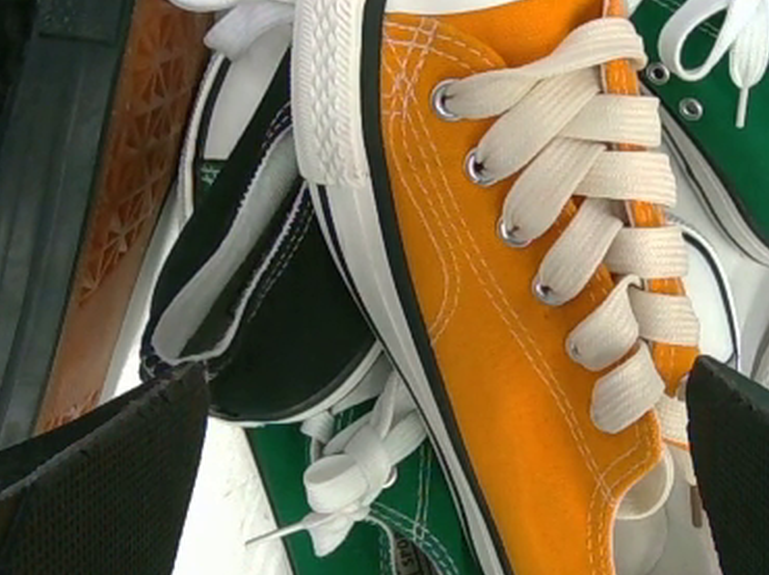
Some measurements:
Sideways, where's the orange shoe at <474, 127> compared to the fingertips (cm)? right 0.8
Along the gripper's pointing direction, how far is the fingertip plane from the orange shoe at <474, 127> (cm)? 6.1
Left or right: which way must the jaws travel to line up with the black shoe at <5, 225>? left
The black shoe at <5, 225>: how far in front of the fingers, along the direction the hand points (cm)? 6.1
